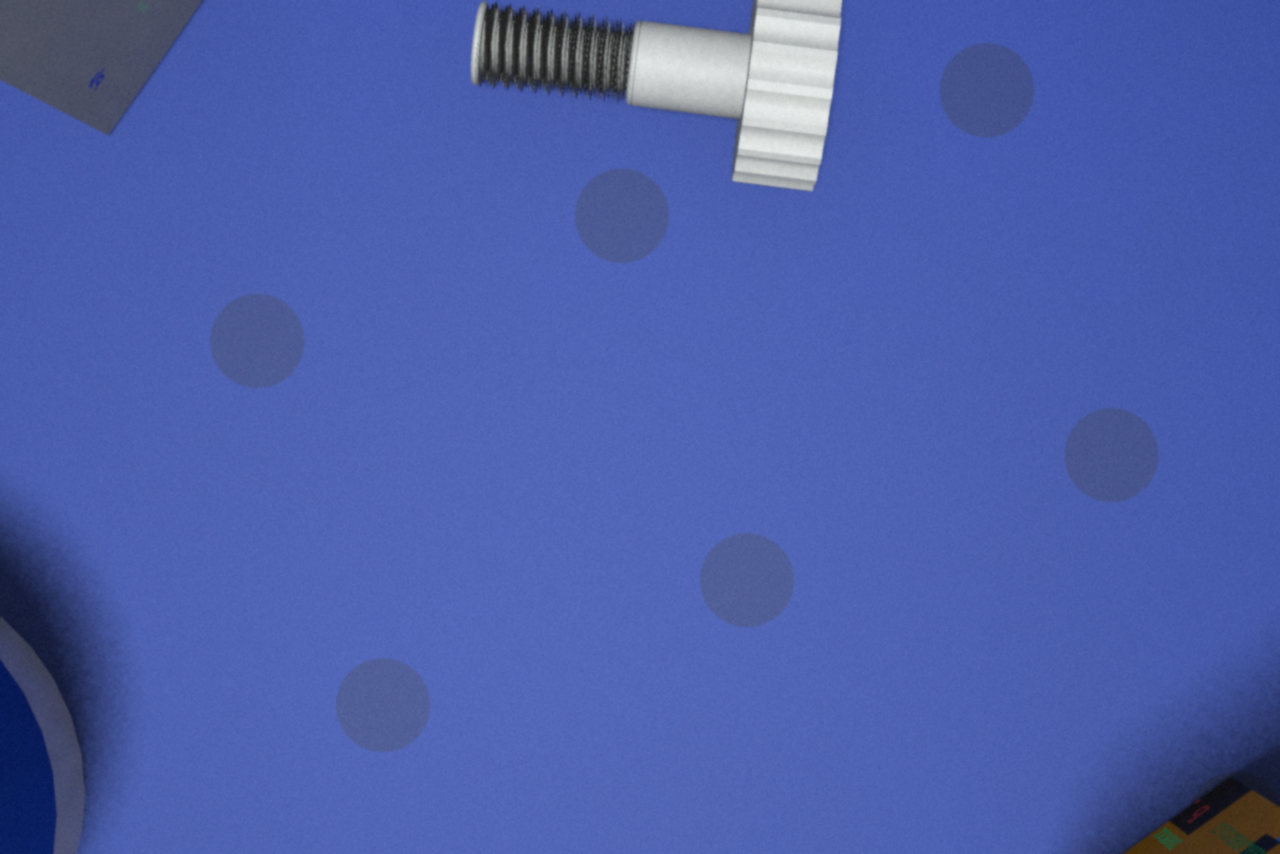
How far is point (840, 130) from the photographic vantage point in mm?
304

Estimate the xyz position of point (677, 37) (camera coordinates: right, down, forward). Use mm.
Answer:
(5, -53, 285)

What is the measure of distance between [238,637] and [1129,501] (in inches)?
5.14

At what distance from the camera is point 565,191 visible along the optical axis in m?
0.304

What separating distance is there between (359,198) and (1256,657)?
0.146 m

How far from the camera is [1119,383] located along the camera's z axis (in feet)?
0.999

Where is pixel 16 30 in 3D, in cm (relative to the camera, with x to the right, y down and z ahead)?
(-7.3, -4.7, 24.7)

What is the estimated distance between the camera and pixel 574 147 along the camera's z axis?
304 millimetres

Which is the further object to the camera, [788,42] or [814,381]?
[814,381]

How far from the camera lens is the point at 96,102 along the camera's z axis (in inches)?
11.40

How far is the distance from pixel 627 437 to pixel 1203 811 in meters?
0.098

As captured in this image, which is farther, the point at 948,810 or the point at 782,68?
the point at 948,810

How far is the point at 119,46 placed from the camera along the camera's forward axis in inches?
11.16

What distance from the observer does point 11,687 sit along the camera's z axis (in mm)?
287

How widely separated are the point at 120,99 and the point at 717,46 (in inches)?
3.36

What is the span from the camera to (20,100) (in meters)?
0.304
